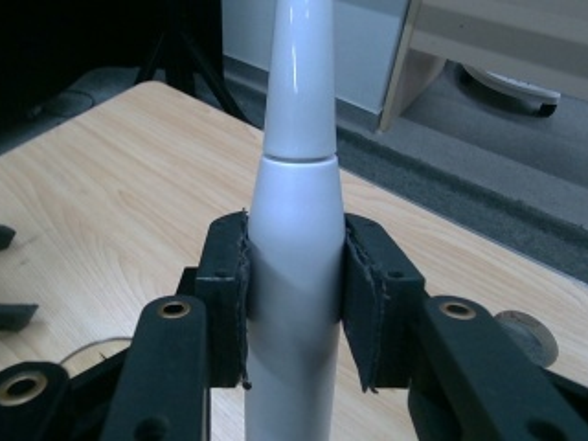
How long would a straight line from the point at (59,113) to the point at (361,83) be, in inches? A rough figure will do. 45 in
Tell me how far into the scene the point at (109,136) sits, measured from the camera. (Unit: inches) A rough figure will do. 19 in
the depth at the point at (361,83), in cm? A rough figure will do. 141 cm
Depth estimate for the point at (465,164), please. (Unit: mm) 1374 mm
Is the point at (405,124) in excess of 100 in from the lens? no
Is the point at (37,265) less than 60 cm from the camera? yes
